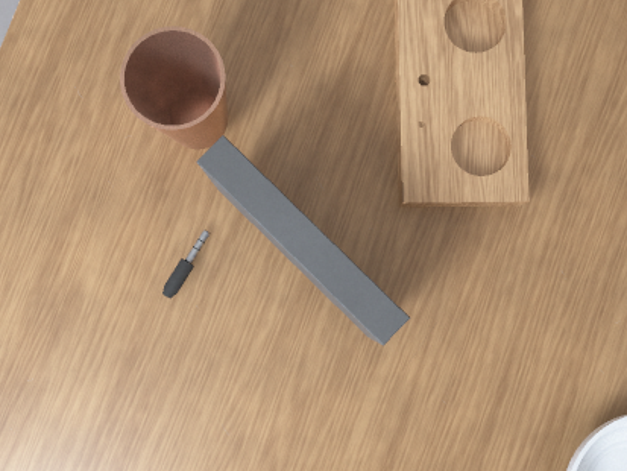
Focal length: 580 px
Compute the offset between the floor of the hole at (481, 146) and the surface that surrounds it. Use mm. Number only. 12
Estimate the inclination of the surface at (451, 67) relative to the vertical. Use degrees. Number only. 90
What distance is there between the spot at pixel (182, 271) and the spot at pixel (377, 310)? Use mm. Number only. 174
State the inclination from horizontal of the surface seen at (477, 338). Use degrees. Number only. 0
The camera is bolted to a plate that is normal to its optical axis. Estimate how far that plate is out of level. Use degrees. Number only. 7
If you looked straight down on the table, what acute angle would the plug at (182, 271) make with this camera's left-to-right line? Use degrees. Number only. 58
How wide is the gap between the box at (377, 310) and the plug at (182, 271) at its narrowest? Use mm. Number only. 30
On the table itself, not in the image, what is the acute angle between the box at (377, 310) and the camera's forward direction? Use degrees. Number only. 49
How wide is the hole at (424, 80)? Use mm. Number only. 10
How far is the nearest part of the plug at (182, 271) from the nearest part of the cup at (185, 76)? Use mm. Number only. 67
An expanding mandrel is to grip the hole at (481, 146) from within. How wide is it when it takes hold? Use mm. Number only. 48
